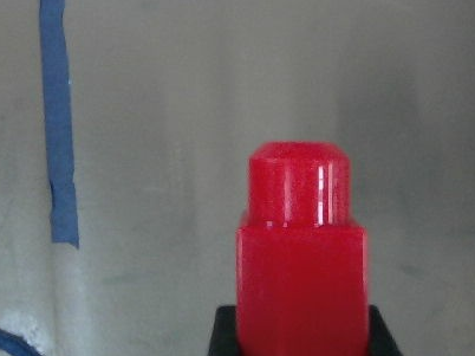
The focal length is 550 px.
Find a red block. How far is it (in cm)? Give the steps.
Pixel: (303, 324)
Edge pixels: (238, 265), (365, 265)
Span in pixels = 365 − 238 = 127 px
Real span ≈ 3.1 cm
Depth = focal length × real span ÷ span in pixels = 550 × 3.1 ÷ 127 = 13.4 cm
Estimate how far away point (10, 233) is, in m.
0.207
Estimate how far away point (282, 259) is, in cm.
13.2
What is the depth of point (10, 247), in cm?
20.7
